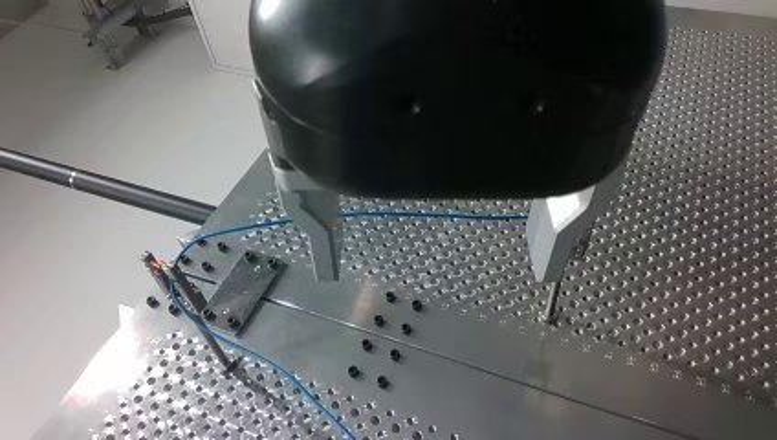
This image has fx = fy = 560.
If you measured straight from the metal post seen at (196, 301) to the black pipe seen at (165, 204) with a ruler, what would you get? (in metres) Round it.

0.34

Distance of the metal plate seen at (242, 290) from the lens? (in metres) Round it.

0.60

